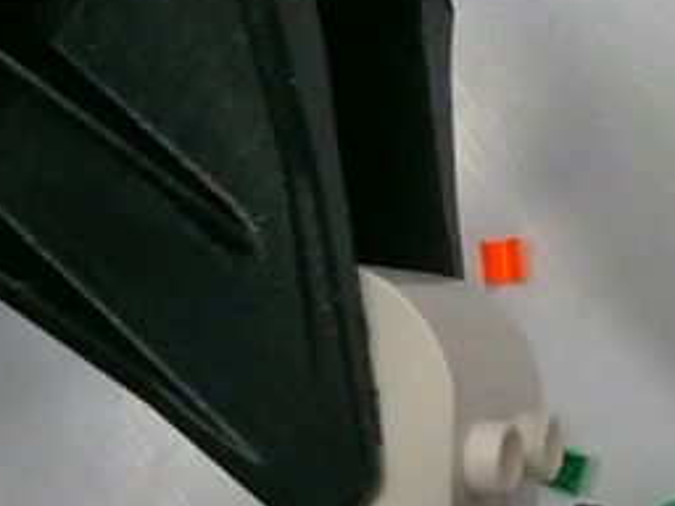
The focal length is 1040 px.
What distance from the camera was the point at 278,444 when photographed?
0.416 ft

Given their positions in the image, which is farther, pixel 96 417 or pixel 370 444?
pixel 96 417

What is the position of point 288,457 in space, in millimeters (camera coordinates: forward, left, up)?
(126, 6, -25)

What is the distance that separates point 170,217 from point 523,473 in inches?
2.16

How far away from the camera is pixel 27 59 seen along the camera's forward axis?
0.14 meters

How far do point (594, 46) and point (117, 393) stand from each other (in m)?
0.23

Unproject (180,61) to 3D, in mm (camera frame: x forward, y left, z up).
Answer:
(130, 18, 22)

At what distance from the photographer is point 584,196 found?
1.305 feet

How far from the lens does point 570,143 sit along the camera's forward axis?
402 millimetres

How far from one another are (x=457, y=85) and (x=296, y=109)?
297 millimetres

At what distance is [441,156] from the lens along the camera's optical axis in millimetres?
159

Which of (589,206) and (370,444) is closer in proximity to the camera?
(370,444)

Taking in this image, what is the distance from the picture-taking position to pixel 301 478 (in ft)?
0.41

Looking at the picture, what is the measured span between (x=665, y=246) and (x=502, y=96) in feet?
0.28

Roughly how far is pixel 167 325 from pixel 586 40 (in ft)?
1.02

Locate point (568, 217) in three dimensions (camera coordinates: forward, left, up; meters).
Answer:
(0.398, -0.089, 0.014)

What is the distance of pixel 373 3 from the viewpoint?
0.16 metres

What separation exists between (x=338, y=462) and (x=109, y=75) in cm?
5.5

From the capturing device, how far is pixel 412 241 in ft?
0.52

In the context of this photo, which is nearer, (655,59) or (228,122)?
(228,122)

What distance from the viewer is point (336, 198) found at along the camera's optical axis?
12.7 centimetres
